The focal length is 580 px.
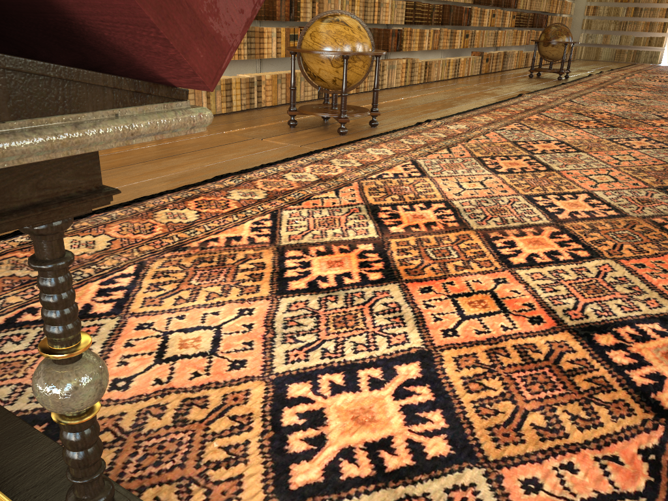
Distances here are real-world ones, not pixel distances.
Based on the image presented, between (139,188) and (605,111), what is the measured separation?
27.6ft

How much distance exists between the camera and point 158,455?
188cm

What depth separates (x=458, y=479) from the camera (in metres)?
1.83

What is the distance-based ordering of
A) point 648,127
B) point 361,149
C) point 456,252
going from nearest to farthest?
point 456,252
point 361,149
point 648,127

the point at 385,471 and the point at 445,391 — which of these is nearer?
the point at 385,471

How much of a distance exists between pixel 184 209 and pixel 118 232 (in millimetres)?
612

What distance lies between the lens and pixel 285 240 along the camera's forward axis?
3.72 m

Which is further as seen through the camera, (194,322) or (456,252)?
(456,252)

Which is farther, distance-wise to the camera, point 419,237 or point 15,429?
point 419,237

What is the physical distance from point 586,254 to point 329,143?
12.2ft

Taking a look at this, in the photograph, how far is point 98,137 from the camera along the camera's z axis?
94cm

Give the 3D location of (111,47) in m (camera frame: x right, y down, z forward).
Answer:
(-0.40, -0.39, 1.05)

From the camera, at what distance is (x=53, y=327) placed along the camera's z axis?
47.4 inches

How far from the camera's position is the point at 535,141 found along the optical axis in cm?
719

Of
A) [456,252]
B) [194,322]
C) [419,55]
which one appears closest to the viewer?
[194,322]

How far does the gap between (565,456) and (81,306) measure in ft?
7.24

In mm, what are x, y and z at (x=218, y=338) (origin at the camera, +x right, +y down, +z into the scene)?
(-510, 340, 2563)

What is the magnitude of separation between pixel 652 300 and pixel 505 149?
3913 mm

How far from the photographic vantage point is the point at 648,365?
2.49 metres

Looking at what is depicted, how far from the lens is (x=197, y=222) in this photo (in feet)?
13.0

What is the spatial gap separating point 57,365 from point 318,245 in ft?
8.16

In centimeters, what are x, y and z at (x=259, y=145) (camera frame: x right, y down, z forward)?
(-83, -131, 651)

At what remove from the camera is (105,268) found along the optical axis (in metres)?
3.22
